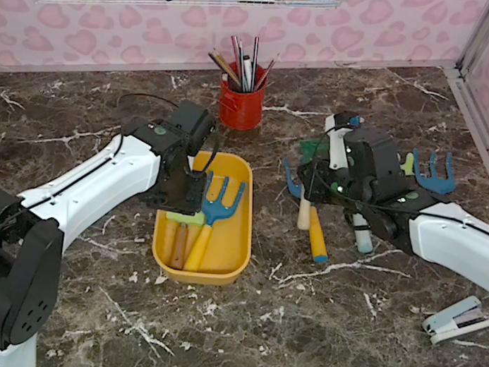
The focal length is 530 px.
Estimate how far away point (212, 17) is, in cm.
117.5
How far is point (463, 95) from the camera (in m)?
1.210
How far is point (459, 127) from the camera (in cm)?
111.9
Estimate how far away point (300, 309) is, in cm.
87.9
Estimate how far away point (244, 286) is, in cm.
90.4
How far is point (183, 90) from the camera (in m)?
1.196
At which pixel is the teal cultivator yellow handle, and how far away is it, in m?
(435, 182), 1.037 m
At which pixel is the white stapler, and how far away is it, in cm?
(467, 317), 84.7 cm
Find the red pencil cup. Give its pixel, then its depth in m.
(240, 99), 1.071 m
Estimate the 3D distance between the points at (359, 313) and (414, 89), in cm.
54.4
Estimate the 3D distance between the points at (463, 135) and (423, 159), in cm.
12.3
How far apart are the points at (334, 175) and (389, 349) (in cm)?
29.9
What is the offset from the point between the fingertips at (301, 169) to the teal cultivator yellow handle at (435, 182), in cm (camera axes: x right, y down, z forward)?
28.9, 4.0, 12.4
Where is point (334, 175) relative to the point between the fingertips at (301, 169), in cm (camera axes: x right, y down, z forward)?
2.6, -0.2, -11.1
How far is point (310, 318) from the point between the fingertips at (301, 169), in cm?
24.5
